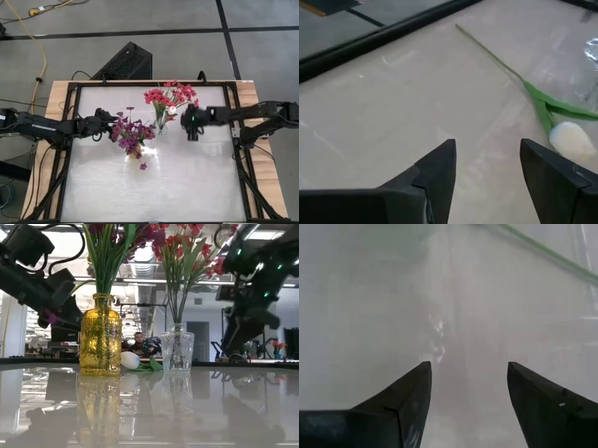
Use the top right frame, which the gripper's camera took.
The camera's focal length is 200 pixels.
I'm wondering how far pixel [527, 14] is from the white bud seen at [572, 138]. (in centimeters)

38.1 cm.

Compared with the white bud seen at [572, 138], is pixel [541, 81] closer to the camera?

Nope.

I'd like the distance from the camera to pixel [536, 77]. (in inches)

11.9 in.

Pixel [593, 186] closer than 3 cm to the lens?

Nope.

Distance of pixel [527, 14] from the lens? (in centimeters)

45.7 cm.

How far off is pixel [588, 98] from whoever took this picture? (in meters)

0.222 m.

